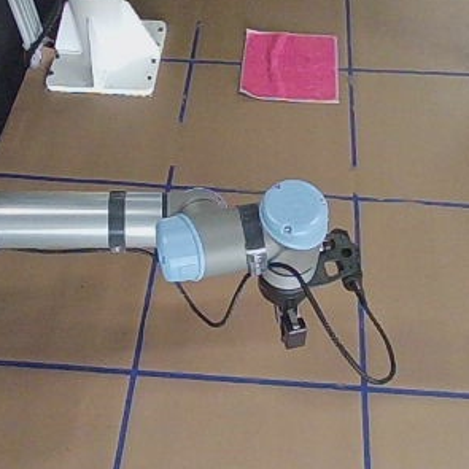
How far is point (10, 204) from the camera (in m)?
0.734
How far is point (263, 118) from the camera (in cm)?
136.7
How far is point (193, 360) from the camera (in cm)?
103.3
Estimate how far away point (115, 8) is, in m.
1.325
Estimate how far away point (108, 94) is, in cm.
140.9
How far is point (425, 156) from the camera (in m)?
1.304
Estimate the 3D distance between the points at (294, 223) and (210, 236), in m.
0.093
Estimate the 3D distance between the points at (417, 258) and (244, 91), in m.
0.572
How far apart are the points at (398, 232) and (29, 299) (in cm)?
72.9
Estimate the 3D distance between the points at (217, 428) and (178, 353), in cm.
14.7
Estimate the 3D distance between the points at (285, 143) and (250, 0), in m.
0.535
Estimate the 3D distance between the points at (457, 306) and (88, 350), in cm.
68.0
